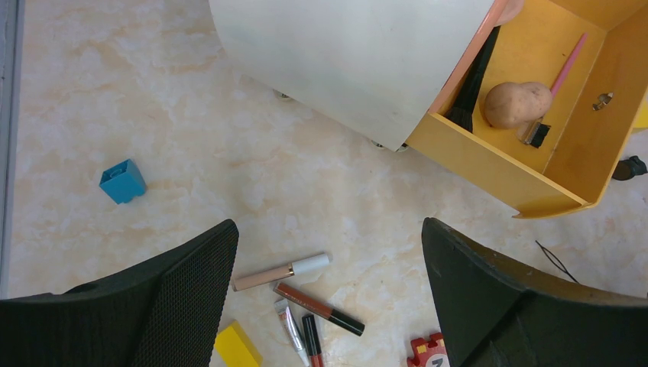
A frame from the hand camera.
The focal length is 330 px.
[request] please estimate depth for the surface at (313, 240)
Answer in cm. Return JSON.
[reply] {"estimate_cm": 36.7}
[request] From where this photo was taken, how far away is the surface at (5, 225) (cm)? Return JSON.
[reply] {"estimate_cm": 35.4}
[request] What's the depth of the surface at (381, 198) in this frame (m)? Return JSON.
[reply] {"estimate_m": 0.380}
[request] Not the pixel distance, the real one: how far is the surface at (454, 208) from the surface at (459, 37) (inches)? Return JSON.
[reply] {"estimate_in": 9.8}
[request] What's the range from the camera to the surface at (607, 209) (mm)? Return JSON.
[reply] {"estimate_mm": 391}
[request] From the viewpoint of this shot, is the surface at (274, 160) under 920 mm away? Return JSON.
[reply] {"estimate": true}
